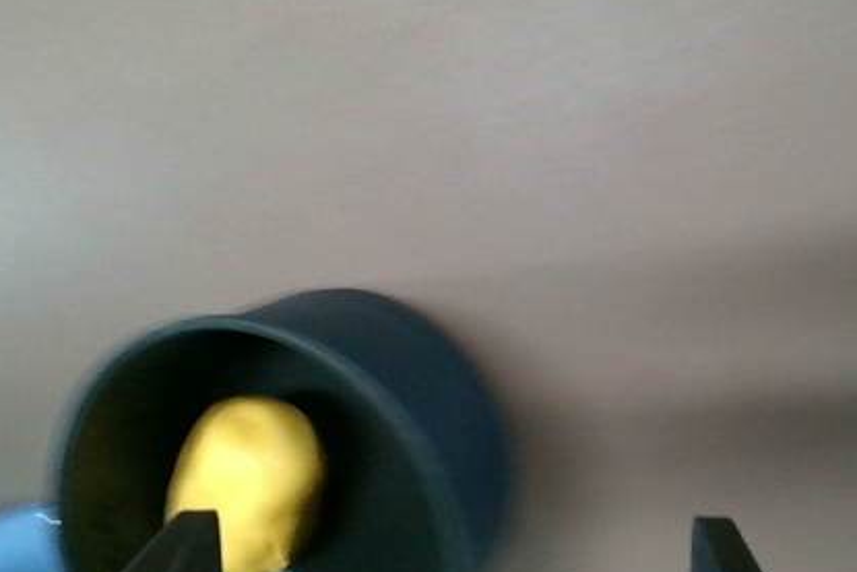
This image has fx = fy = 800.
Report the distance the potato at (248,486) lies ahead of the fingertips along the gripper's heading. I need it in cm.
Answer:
14.0 cm
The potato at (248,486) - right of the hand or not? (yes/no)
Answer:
No
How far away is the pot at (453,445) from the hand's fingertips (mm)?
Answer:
118 mm
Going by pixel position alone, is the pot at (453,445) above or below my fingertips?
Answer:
Above
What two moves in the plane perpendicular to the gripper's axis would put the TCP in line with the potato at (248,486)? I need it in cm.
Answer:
Left 9.1 cm, then down 5.2 cm
